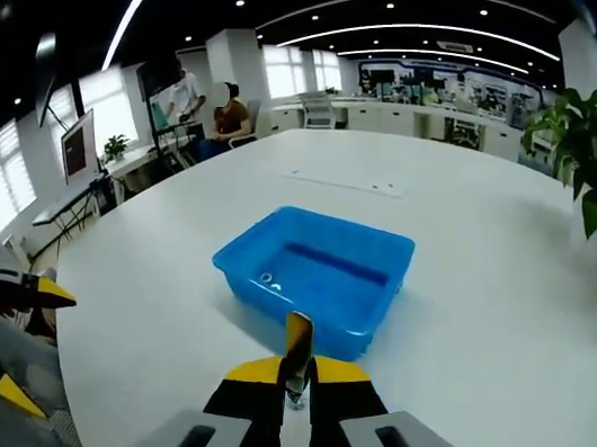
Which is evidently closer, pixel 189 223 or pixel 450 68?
pixel 189 223

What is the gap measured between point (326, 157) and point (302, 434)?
0.63 m

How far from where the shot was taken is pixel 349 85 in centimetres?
570.8

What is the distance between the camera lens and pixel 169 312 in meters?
0.23

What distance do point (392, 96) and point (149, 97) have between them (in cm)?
461.8

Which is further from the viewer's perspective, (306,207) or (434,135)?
(434,135)

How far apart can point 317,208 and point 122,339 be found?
34.6 centimetres

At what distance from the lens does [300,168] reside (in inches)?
22.99

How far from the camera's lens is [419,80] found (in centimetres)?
370.8

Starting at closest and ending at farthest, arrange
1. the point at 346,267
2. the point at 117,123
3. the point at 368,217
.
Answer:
the point at 346,267 < the point at 368,217 < the point at 117,123

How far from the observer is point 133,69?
2.90 metres

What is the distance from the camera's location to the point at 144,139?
358.7 cm

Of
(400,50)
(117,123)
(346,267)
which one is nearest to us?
(346,267)

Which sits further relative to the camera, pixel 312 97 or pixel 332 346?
pixel 312 97

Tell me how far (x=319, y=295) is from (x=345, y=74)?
686.7cm

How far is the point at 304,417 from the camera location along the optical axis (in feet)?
0.43

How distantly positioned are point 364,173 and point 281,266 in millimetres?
329

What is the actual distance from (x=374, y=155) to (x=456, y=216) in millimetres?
342

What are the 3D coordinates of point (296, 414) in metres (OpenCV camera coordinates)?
(-0.001, 0.140, 0.134)

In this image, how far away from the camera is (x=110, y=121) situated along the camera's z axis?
2956 millimetres

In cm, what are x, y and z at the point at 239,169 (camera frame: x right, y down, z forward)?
(-16.7, -15.5, 65.1)

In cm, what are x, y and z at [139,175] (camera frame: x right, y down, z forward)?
(-195.7, -63.2, 242.5)

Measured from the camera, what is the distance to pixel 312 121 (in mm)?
2827
